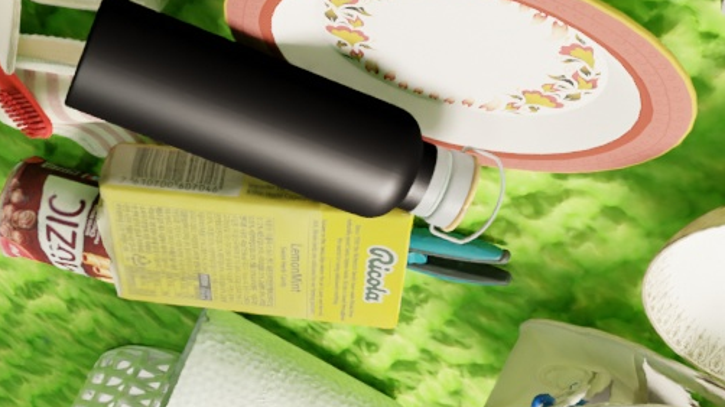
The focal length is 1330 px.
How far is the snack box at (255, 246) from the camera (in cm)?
78.0
